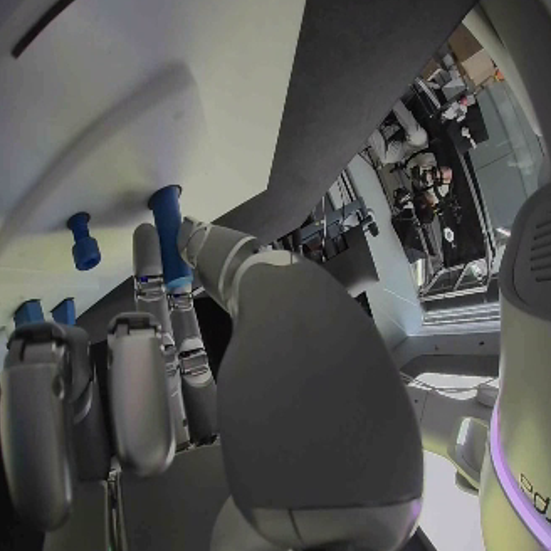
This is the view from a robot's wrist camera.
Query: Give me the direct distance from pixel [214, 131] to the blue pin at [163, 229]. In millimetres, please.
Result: 49 millimeters
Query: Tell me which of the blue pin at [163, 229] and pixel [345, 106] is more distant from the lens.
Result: Pixel [345, 106]
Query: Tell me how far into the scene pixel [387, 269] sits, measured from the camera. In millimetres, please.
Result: 3076 millimeters
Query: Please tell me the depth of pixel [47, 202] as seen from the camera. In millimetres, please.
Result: 58 millimeters
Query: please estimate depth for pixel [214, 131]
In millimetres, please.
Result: 108 millimeters
